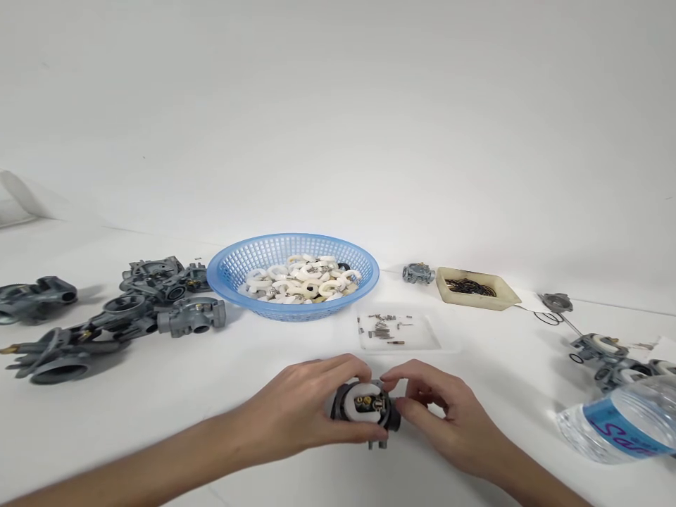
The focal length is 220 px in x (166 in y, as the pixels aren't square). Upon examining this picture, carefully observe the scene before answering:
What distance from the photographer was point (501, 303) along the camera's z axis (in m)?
0.441

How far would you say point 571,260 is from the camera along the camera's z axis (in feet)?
2.262

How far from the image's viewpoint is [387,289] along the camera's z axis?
0.496 meters

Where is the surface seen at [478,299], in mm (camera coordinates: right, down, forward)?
(314, 137, 445)

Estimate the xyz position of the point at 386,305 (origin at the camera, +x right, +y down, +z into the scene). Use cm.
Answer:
(10.2, 14.3, 44.6)

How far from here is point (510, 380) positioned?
0.303m

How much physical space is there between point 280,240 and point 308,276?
0.147m

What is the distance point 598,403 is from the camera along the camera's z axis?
8.62 inches

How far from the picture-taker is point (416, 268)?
0.514 m

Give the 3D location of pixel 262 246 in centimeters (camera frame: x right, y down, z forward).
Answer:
(-15.4, -1.9, 49.8)

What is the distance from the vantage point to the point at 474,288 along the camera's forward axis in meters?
0.514

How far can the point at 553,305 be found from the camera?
0.479 metres

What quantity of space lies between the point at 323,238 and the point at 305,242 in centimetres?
4.2

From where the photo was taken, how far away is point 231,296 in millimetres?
328

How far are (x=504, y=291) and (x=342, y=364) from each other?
49.3 centimetres

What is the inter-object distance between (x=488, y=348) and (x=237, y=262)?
1.674ft
